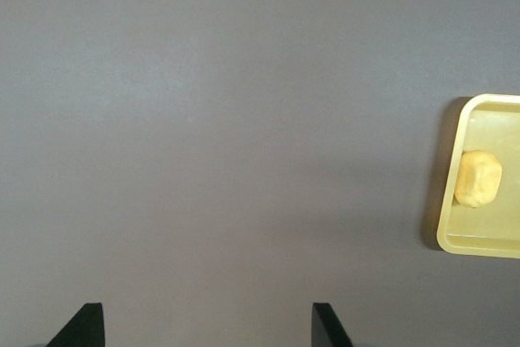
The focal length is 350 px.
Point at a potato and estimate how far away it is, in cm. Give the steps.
Pixel: (479, 179)
Endpoints: (472, 208), (484, 150)
Apparent size = sqrt((484 - 472)^2 + (208 - 150)^2) = 59 px
Physical size: about 9.0 cm
Depth = focal length * physical size / apparent size = 350 * 9.0 / 59 = 53.4 cm
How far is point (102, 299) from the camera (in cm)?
65.9
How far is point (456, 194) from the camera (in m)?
0.567
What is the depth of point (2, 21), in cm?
56.9
